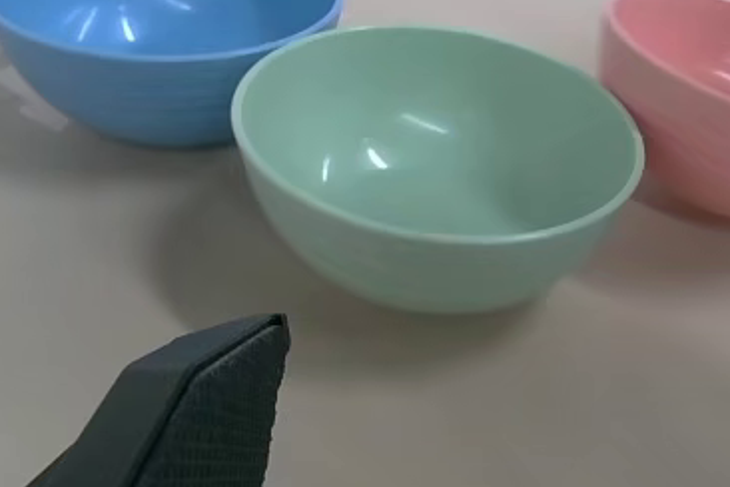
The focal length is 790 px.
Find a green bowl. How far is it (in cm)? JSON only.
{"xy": [445, 170], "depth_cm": 31.1}
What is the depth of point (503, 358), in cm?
25.2
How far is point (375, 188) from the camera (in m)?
0.296
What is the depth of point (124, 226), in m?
0.273
